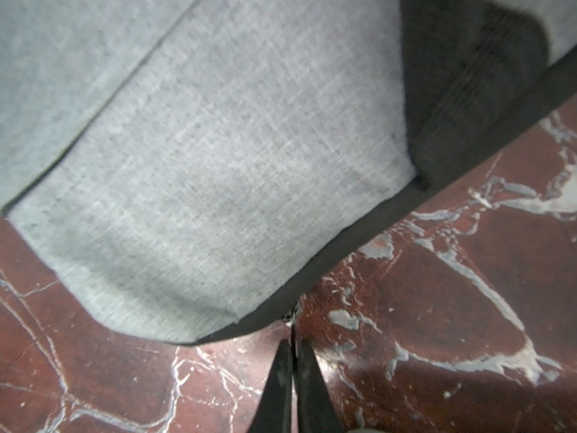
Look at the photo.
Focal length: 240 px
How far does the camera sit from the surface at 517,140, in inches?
About 3.4 inches
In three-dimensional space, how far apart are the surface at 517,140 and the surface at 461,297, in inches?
About 2.3 inches
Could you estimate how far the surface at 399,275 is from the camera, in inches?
About 3.8 inches
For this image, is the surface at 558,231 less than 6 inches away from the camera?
Yes
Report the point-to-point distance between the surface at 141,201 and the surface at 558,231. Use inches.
About 5.7 inches
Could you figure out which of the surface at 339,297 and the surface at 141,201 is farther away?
The surface at 339,297
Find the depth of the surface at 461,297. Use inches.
About 3.8 inches
